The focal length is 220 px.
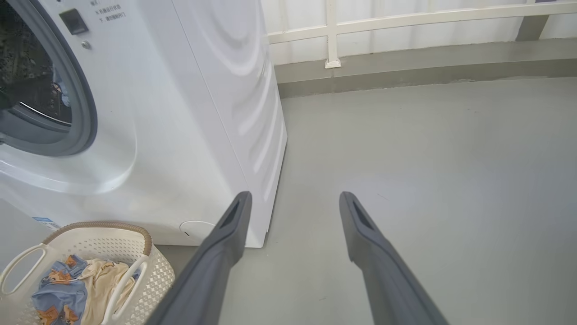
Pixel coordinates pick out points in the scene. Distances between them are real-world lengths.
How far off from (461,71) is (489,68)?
9.2cm

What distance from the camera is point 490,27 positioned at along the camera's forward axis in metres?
0.874

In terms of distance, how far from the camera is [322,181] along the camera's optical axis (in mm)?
586

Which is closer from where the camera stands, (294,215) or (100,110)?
(100,110)

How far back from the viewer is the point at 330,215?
0.504 m

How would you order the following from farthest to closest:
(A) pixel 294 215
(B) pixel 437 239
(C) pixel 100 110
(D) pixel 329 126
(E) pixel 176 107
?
(D) pixel 329 126, (A) pixel 294 215, (B) pixel 437 239, (C) pixel 100 110, (E) pixel 176 107

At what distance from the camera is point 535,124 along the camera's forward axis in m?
0.577

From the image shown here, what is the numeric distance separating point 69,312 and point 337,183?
2.024ft

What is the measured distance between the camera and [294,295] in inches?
15.50

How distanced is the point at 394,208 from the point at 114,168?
54.0cm

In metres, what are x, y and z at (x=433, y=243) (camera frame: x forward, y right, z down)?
(0.413, 0.276, 0.157)

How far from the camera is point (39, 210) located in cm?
46.2

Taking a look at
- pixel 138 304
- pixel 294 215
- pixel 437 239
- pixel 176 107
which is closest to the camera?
pixel 176 107

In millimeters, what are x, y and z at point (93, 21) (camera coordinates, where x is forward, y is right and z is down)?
(191, -175, -125)

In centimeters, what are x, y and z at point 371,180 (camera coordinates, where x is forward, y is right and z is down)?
(55.6, 20.9, 5.1)

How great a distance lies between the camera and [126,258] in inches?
19.68

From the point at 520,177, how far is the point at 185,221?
71.8 cm

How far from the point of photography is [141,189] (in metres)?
0.357

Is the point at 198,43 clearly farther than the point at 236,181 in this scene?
No

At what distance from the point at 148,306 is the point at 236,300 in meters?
0.149

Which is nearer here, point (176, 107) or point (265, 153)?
point (176, 107)

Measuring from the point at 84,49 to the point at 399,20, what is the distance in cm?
97.1

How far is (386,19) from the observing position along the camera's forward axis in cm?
83.2
